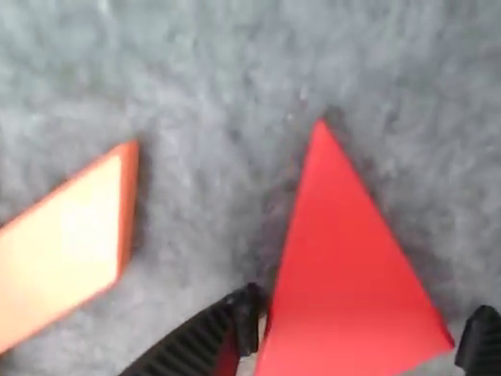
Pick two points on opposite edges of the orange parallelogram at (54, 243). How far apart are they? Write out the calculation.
Actual size: about 2.6 cm
Edge pixels: (29, 208), (93, 297)
Apparent size = sqrt((93 - 29)^2 + (297 - 208)^2) = 110 px
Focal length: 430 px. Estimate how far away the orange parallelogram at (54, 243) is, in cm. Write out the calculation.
Distance from the camera = focal length * actual size / apparent size = 430 * 2.6 / 110 = 10.2 cm
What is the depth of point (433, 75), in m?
0.093
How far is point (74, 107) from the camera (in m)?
0.098
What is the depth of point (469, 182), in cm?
10.2
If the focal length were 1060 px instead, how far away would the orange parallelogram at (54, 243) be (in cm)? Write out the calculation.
Distance from the camera = focal length * actual size / apparent size = 1060 * 2.6 / 110 = 25.1 cm
